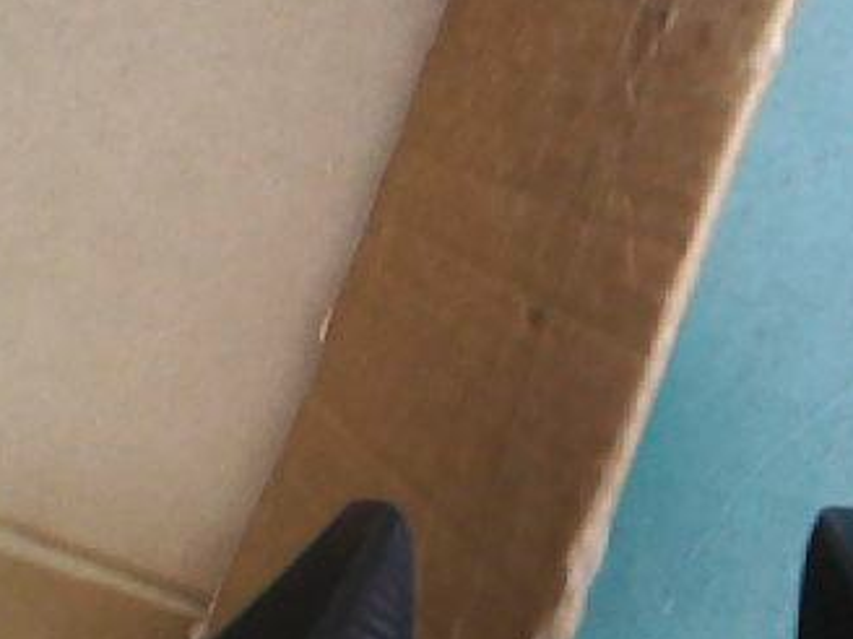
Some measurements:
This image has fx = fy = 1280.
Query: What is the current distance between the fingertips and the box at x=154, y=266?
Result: 163 mm
